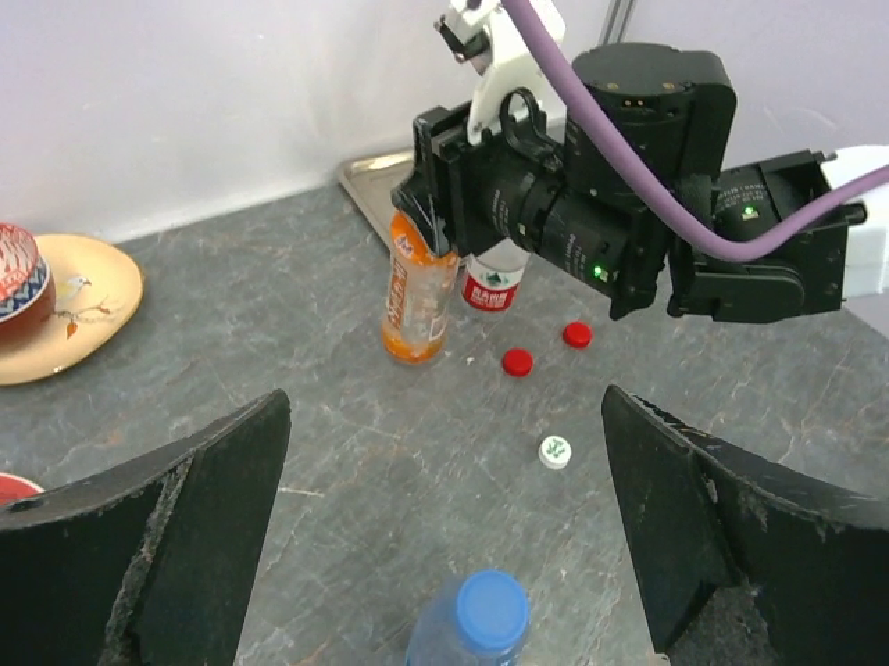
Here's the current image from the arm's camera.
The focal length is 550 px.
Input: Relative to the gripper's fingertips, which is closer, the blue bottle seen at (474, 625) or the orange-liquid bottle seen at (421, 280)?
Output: blue bottle
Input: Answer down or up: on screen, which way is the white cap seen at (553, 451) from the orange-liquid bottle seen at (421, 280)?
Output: down
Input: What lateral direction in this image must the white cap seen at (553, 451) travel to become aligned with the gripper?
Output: left
